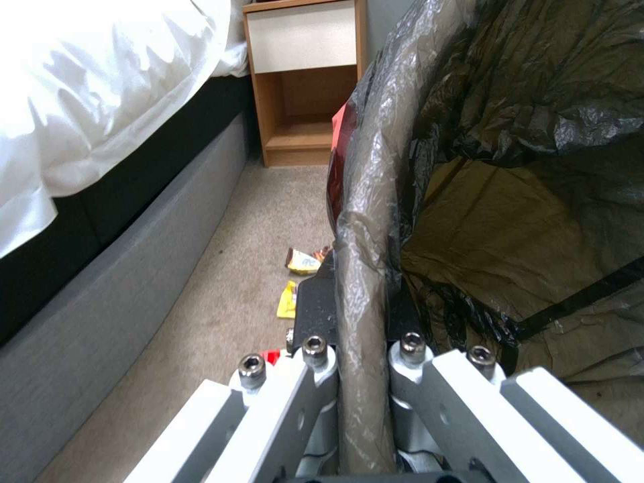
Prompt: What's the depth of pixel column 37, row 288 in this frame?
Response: ~50.6 centimeters.

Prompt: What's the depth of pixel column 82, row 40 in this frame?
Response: ~54.0 centimeters.

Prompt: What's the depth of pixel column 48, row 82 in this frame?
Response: ~46.8 centimeters.

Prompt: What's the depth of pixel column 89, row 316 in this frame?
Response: ~56.2 centimeters.

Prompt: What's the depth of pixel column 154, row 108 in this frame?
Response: ~67.2 centimeters.

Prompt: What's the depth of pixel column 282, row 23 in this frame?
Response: ~103.6 centimeters.

